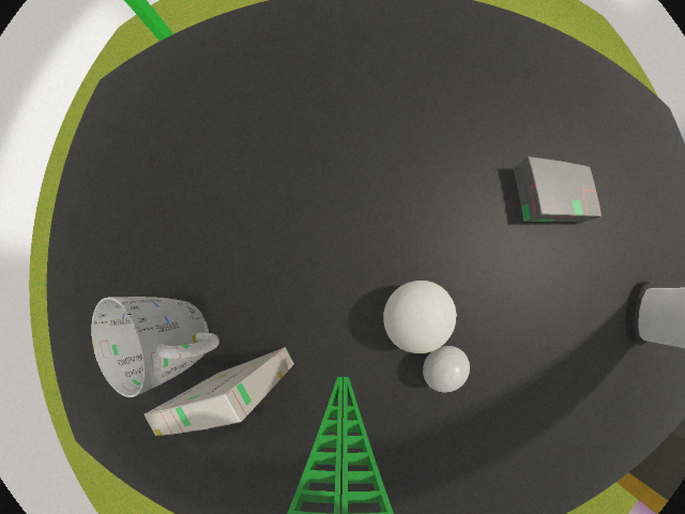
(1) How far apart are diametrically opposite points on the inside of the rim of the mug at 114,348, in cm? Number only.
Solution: 7.8
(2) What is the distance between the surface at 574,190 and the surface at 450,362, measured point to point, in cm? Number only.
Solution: 21.1
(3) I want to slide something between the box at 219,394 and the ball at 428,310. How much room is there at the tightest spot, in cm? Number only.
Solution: 8.9
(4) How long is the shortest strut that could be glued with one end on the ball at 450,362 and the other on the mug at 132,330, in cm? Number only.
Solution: 17.0
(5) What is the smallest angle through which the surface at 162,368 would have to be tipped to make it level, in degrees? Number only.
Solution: 89
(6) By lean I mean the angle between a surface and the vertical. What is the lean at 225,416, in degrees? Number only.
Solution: 90
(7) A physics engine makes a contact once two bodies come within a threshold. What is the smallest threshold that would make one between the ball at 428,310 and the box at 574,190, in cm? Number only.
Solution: 11.8
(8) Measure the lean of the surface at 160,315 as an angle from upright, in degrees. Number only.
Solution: 2
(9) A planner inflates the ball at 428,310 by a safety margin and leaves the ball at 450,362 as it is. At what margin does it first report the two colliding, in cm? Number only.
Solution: 0.7
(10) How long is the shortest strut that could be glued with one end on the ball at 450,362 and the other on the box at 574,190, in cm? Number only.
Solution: 14.0
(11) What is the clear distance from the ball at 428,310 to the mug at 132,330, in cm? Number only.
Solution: 13.5
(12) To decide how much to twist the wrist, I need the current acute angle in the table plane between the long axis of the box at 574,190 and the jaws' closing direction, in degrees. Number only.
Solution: 3
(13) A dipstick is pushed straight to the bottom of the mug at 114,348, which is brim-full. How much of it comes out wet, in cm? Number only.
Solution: 9.5
